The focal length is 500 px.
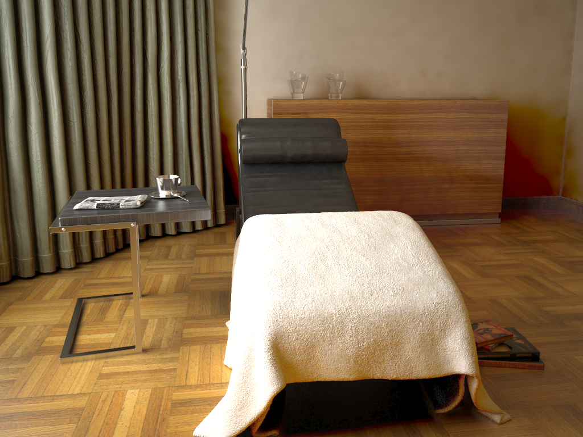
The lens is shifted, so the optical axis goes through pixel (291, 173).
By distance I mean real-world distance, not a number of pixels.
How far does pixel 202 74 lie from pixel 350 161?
45.6 inches

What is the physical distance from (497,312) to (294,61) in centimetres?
228

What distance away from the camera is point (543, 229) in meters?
3.54

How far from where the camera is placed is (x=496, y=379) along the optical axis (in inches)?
65.9

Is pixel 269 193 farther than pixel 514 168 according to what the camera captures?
No

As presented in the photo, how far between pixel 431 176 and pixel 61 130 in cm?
239

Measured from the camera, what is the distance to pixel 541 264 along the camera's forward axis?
281 centimetres

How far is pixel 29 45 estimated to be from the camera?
243cm

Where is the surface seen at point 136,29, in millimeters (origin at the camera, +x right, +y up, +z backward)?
(-912, 850, -2968)

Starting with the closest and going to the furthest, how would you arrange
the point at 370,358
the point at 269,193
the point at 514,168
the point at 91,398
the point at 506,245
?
the point at 370,358 < the point at 91,398 < the point at 269,193 < the point at 506,245 < the point at 514,168

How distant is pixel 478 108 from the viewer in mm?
3517

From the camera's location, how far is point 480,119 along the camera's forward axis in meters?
3.53

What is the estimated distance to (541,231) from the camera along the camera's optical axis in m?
3.46

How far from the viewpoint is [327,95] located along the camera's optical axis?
380cm

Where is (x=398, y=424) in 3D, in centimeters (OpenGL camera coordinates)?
(31, -72, -145)

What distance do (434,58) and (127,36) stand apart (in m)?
2.27

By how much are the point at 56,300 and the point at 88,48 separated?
4.28 feet

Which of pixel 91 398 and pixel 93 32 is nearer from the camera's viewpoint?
pixel 91 398

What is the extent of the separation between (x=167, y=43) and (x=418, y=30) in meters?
1.89

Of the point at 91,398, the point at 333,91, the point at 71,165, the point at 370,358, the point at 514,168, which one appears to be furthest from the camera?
the point at 514,168

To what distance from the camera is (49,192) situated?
2566 millimetres

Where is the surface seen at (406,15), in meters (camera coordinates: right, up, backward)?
(0.87, 1.19, -3.79)

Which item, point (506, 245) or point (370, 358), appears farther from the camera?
point (506, 245)
